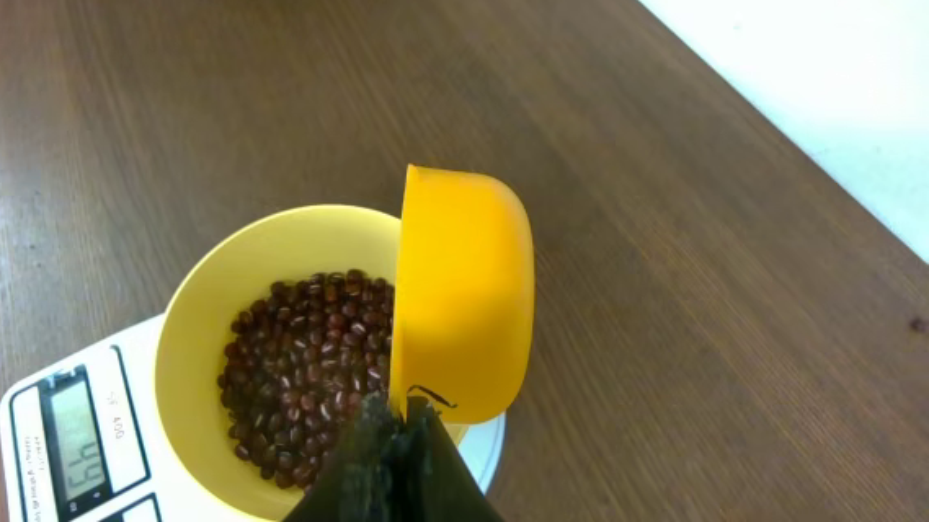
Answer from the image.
Which side of centre, left or right, is the only one the part of the scale located at <92, 465> is absent from? Answer: right
Placing a thin print of this photo face up on a lightbox and looking down, which side would the bowl located at <311, 238> appear on: left or right? Answer: left
Drag the scale located at <92, 465> horizontally toward the nearest side edge of the frame. Which of its sides is at the front, left or right? Answer: left
